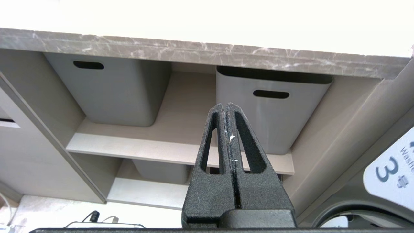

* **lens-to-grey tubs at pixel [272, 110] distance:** 0.480 m
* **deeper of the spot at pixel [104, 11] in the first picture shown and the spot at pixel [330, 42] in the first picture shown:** The spot at pixel [104, 11] in the first picture shown
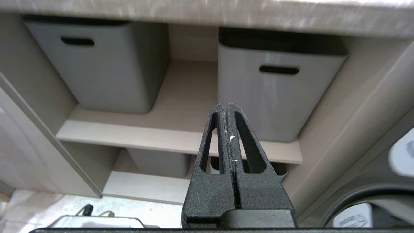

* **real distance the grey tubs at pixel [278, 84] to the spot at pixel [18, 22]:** 0.567 m
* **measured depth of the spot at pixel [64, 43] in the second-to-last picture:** 0.315 m
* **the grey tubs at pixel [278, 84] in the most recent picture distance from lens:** 0.424 m
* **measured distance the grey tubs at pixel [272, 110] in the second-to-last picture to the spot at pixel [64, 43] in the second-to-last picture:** 0.410 m
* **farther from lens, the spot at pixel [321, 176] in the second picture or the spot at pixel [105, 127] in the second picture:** The spot at pixel [105, 127] in the second picture
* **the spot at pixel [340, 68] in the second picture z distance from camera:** 0.395 m
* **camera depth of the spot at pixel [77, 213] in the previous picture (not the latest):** 0.907 m
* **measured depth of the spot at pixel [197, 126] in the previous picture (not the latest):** 0.704 m
